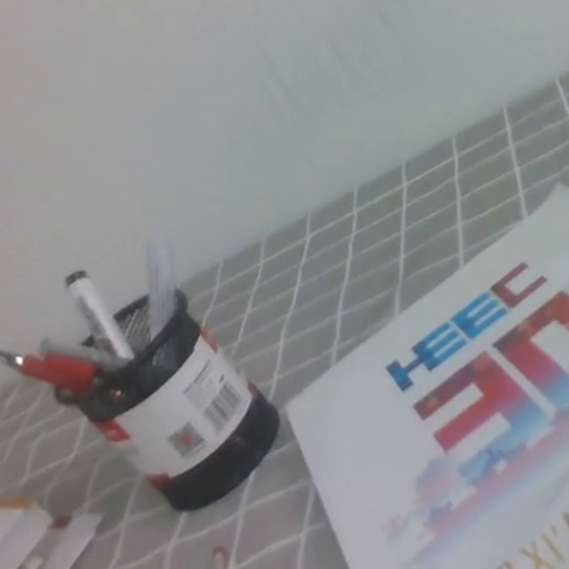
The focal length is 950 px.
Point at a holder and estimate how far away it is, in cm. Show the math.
Pixel: (181, 420)
Endpoints: (126, 455), (219, 354)
Size in pixels = √((219 − 126)² + (455 − 354)²) = 137 px
Real size ≈ 7.4 cm
Depth = focal length × real size ÷ size in pixels = 950 × 7.4 ÷ 137 = 51.3 cm
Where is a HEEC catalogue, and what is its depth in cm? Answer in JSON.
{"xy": [528, 412], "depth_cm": 42.2}
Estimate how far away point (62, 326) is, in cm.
91.6
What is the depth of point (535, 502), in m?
0.377
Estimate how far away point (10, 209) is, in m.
0.855
